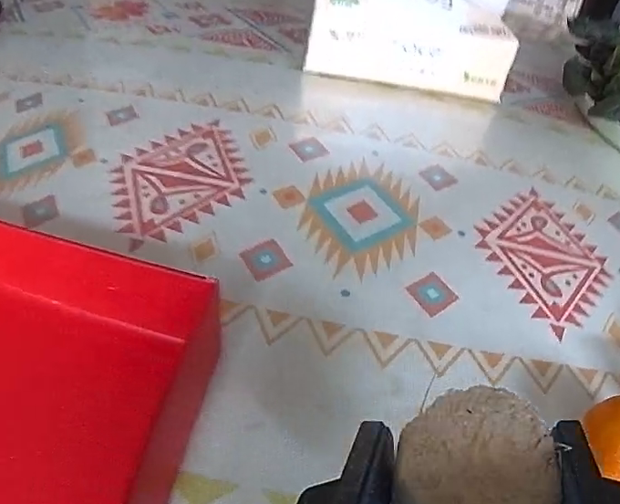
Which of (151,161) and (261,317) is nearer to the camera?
(261,317)

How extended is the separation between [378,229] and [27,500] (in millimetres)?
186

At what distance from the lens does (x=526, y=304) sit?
0.23 m

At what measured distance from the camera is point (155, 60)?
0.37m

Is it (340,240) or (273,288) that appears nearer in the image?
(273,288)

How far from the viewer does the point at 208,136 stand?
11.83 inches

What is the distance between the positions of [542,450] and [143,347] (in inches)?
5.52

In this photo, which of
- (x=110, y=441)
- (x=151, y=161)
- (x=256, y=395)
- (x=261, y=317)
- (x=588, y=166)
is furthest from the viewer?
(x=588, y=166)

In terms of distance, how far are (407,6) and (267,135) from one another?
0.13 meters

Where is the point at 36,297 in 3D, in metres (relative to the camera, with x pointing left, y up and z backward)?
(0.109, -0.015, -0.200)

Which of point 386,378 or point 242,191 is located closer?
point 386,378

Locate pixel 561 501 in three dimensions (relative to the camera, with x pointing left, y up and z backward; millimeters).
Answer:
(-48, -51, -96)

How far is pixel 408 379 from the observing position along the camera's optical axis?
197 millimetres

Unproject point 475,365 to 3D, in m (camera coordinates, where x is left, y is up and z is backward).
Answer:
(-0.062, -0.043, -0.204)

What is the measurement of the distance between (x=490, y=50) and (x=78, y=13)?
1.128ft

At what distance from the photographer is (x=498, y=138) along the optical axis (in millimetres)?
341

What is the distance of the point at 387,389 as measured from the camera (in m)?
0.19

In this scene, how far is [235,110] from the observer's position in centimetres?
32.4

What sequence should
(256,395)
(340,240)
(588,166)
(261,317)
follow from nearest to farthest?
(256,395) < (261,317) < (340,240) < (588,166)

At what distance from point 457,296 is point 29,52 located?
35.6cm

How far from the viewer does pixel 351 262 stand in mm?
239

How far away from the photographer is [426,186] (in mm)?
289

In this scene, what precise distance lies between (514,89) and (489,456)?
1.214 feet
